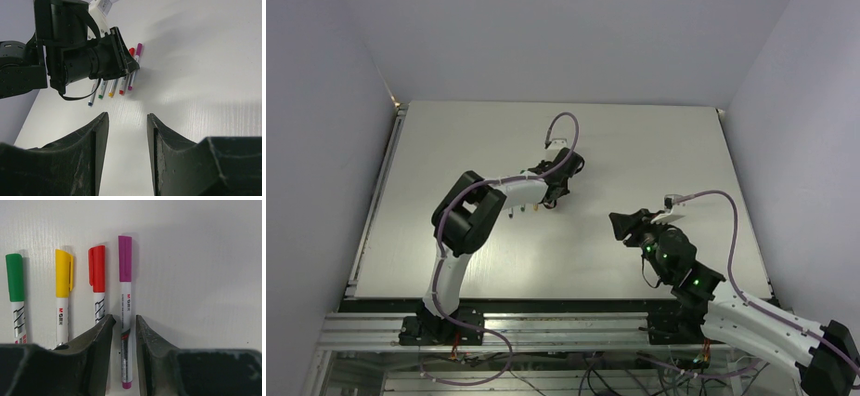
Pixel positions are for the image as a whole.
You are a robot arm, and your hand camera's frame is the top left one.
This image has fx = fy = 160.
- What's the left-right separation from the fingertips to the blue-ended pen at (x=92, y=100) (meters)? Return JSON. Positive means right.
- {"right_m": -0.118}
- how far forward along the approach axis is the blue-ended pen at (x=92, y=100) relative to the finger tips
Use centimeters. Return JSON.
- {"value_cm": 20.2}
